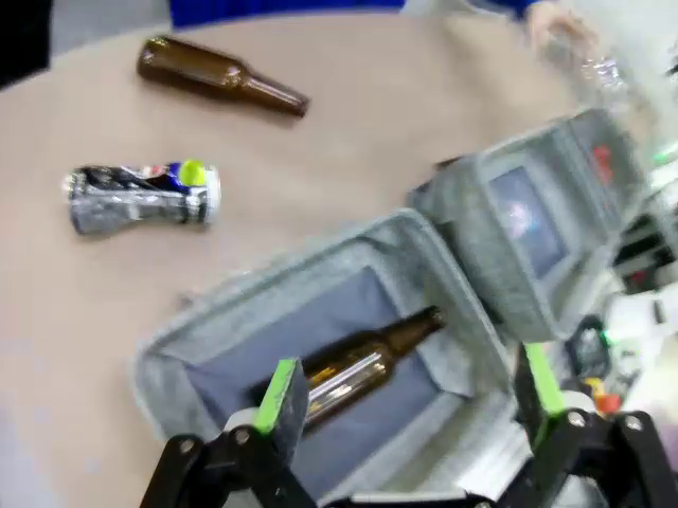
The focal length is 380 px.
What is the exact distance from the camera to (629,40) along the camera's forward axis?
1.702 metres

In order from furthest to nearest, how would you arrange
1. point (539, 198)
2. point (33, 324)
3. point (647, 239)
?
point (647, 239)
point (539, 198)
point (33, 324)

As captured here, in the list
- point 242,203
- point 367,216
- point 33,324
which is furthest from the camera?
point 367,216

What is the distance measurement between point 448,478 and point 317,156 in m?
0.352

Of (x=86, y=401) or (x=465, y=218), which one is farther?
(x=465, y=218)

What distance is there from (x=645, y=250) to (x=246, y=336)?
2.064m

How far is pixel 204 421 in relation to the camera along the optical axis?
0.280 meters

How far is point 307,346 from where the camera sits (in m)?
0.340

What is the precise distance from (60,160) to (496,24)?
0.957 m

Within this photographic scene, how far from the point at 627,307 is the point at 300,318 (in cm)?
79.8

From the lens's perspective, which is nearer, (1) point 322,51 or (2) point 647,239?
(1) point 322,51

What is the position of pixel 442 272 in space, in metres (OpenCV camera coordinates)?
(0.098, 0.012, 0.356)

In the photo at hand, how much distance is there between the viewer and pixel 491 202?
13.79 inches

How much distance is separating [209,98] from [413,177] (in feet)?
0.859

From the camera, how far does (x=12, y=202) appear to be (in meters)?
0.263

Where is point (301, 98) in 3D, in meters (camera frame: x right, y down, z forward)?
(-0.040, -0.173, 0.386)

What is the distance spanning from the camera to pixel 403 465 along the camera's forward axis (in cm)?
32.8

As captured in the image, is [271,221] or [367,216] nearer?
[271,221]

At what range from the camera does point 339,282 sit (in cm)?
37.0

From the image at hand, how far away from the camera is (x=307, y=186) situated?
15.70 inches

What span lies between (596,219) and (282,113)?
495mm

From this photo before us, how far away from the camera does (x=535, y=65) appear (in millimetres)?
789

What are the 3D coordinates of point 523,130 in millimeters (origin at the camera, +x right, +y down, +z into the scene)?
(346, -242, 634)
